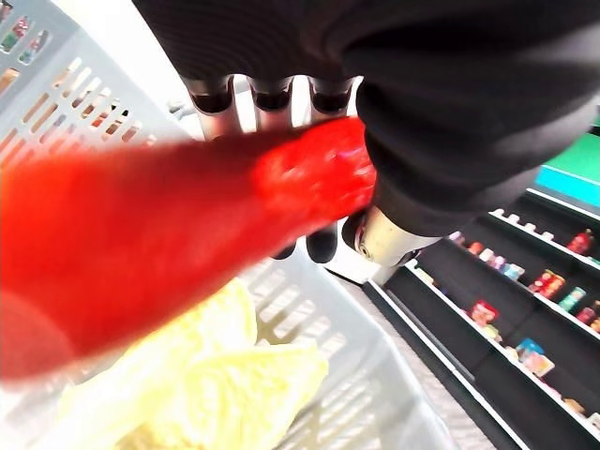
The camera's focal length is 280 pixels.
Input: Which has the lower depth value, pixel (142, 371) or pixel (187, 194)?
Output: Pretty sure it's pixel (187, 194).
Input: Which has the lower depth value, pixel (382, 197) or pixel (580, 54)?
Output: Pretty sure it's pixel (580, 54).
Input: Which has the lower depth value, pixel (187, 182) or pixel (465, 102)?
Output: Pretty sure it's pixel (465, 102).
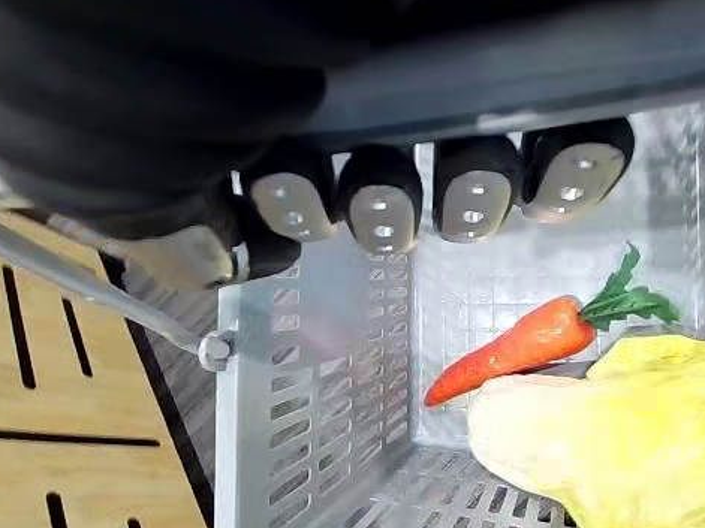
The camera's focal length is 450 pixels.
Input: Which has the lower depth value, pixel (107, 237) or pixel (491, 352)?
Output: Pretty sure it's pixel (107, 237).
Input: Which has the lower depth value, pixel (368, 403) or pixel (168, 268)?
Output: Pretty sure it's pixel (168, 268).
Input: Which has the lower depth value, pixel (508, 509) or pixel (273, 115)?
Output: Pretty sure it's pixel (273, 115).
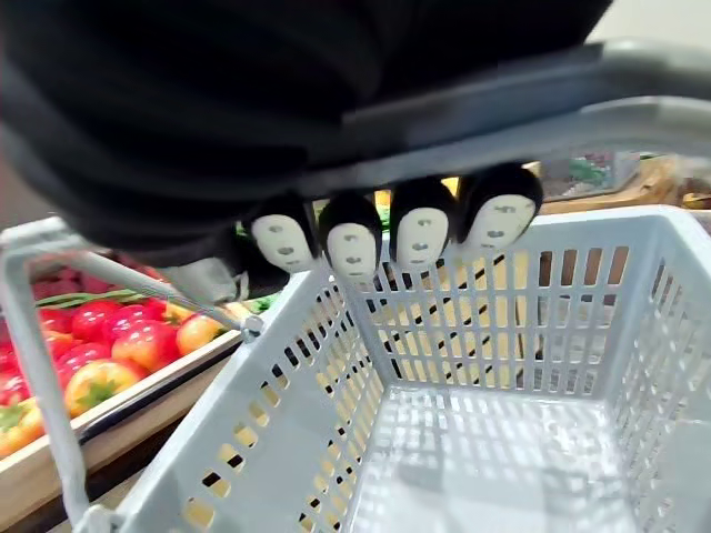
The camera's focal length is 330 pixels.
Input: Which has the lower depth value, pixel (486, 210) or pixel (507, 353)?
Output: Pretty sure it's pixel (486, 210).
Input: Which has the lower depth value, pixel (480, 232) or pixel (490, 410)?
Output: Pretty sure it's pixel (480, 232).
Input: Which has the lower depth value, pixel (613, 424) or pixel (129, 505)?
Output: Pretty sure it's pixel (129, 505).
